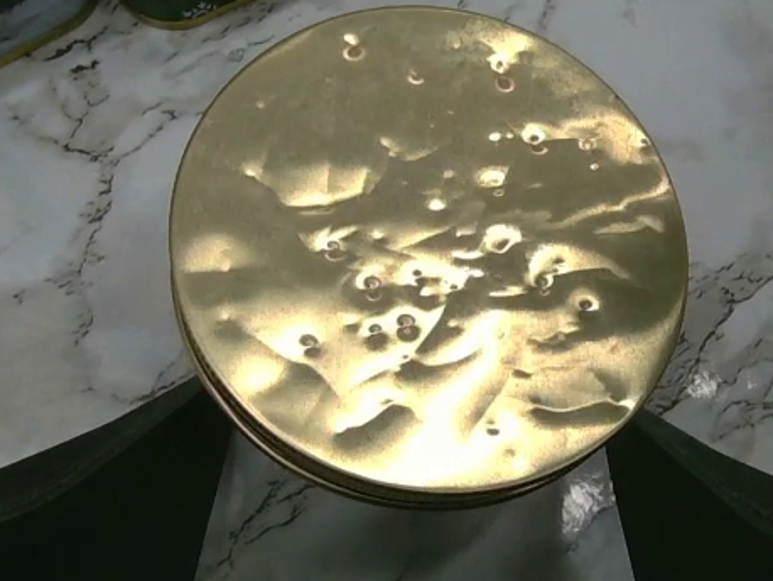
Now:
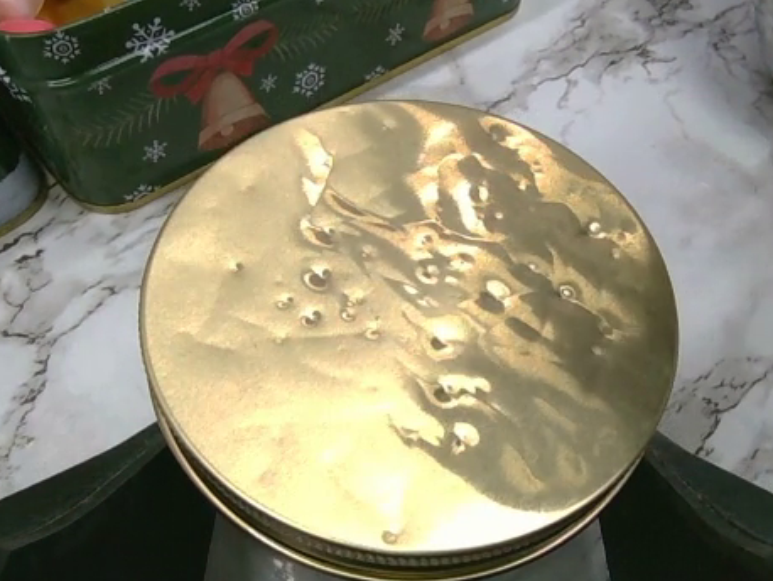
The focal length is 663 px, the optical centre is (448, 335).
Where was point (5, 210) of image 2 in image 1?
[59, 12]
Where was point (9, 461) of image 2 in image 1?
[81, 277]
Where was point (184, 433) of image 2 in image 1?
moved
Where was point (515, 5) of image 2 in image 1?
out of view
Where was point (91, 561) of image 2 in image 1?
on the gripper
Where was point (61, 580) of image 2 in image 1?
on the gripper
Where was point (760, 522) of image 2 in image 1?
on the gripper
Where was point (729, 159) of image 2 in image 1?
out of view
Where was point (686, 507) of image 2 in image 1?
on the gripper
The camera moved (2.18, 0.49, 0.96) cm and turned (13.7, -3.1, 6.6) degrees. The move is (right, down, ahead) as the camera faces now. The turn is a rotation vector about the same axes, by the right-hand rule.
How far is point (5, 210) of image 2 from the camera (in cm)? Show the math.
In image 1: (59, 12)
Lens distortion: small
Without the rotation = (59, 12) rotated by (-13.7, 3.1, -6.6) degrees = (109, 236)
Parallax in x = 109 − 5 = 104 px
Pixels from centre = 109 − 448 = -339 px
Depth = (focal length × move right − pixels from centre × move ahead) / parallax = (663 × 2.18 − (-339) × 0.96) / 104 = (1445.34 − (-325.44)) / 104 = 1770.78 / 104 = 17.0 cm
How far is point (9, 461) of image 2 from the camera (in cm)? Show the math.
In image 1: (81, 277)
Lens distortion: small
Without the rotation = (81, 277) rotated by (-13.7, 3.1, -6.6) degrees = (126, 476)
Parallax in x = 126 − 9 = 117 px
Pixels from centre = 126 − 448 = -322 px
Depth = (focal length × move right − pixels from centre × move ahead) / parallax = (663 × 2.18 − (-322) × 0.96) / 117 = (1445.34 − (-309.12)) / 117 = 1754.46 / 117 = 15.0 cm
